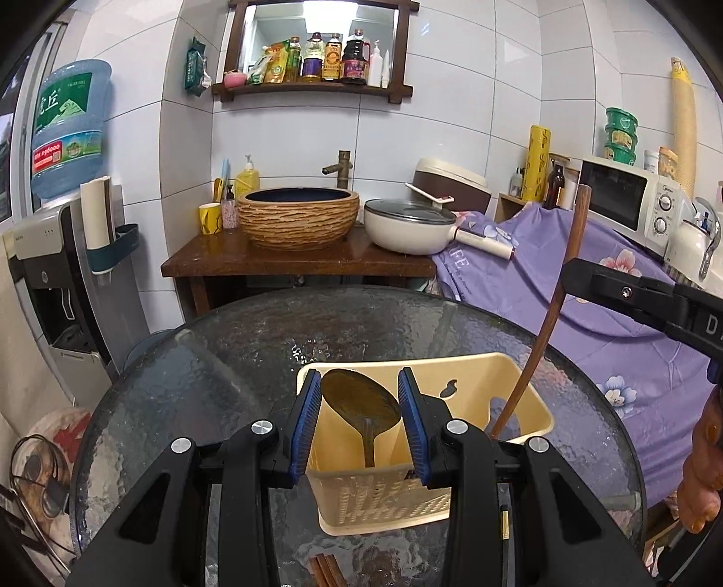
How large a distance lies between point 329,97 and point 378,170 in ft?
1.23

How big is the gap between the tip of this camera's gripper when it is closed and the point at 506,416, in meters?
0.10

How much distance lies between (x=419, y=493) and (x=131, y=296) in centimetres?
97.4

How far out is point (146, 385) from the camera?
292 mm

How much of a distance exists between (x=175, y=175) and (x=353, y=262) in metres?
0.64

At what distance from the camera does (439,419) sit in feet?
0.28

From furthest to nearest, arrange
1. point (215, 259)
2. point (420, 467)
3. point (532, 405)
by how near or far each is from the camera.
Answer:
point (215, 259) → point (532, 405) → point (420, 467)

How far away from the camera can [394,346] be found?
0.43 metres

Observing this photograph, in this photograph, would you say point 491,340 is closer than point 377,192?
Yes

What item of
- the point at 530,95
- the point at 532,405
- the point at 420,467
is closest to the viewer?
the point at 420,467

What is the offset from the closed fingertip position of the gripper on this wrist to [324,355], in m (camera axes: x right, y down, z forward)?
(-0.053, 0.042, 0.272)

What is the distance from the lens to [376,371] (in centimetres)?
16.4

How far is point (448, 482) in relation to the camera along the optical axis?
0.06 m

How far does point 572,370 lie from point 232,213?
109.8cm

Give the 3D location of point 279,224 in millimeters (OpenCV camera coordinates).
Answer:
(-213, -206, 682)

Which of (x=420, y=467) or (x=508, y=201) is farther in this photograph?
(x=508, y=201)

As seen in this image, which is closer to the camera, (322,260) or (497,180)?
(322,260)

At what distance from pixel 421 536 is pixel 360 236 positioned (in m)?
0.85

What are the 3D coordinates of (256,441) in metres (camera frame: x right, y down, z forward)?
(-0.030, 0.040, 0.070)

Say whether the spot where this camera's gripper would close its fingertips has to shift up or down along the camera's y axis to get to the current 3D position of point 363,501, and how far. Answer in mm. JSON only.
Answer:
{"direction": "down", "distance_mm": 78}

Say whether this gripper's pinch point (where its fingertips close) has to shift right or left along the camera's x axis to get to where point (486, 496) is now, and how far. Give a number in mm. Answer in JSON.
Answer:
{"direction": "right", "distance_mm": 30}

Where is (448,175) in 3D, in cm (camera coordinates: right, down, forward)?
(29.9, -44.0, 85.1)

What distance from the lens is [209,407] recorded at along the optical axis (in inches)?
11.37

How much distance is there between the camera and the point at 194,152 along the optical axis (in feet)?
2.45

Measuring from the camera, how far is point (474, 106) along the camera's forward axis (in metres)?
0.92

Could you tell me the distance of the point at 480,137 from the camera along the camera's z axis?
0.99 metres

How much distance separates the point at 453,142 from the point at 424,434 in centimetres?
124.1
